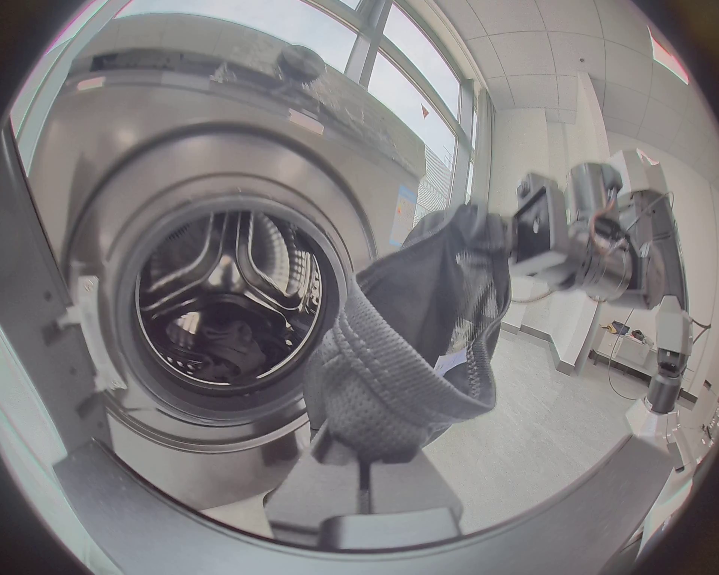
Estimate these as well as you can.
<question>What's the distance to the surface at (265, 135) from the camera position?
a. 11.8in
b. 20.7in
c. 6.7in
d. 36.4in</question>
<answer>c</answer>
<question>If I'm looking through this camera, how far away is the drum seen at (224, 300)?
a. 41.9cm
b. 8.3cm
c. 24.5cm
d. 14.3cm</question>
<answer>a</answer>
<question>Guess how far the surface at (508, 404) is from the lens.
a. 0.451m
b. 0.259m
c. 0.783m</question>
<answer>c</answer>
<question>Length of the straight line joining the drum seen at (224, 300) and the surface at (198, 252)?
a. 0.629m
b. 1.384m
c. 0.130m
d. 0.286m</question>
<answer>c</answer>
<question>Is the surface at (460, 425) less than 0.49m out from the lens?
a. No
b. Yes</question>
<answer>a</answer>
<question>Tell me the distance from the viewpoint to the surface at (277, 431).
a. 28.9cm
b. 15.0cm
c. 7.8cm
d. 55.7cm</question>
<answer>a</answer>
